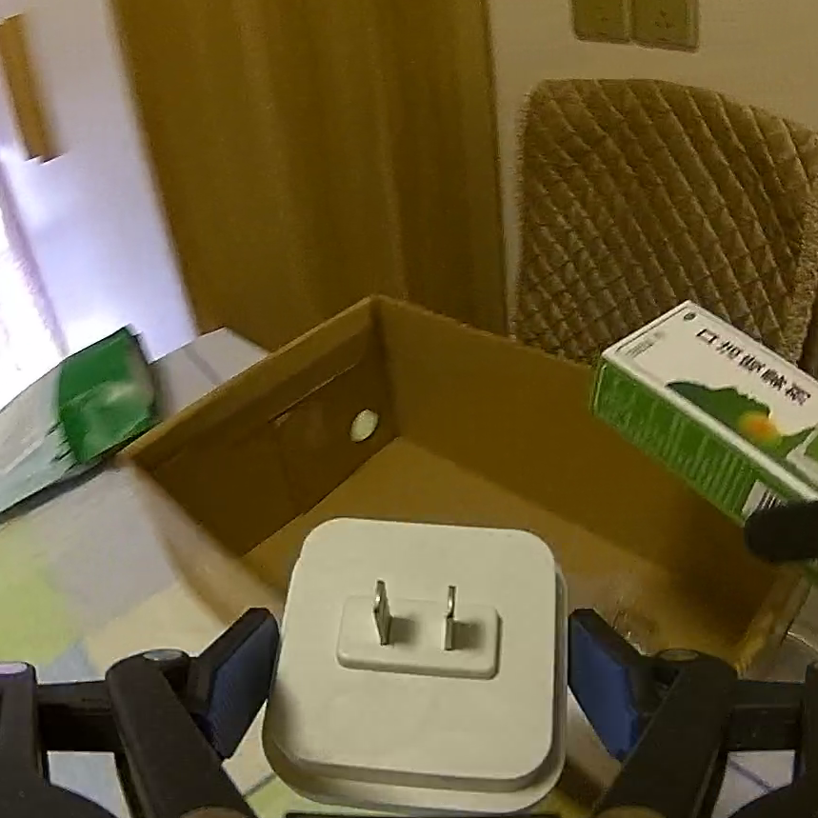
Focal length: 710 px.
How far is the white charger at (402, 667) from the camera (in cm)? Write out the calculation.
True size: about 5.5 cm
Edges: (279, 658), (566, 679)
Size in the image = sqrt((566 - 279)^2 + (679 - 658)^2) = 288 px
Depth = focal length * true size / size in the image = 710 * 5.5 / 288 = 13.6 cm
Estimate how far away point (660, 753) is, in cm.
7.2
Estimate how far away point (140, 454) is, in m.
0.387
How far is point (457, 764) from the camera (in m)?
0.117
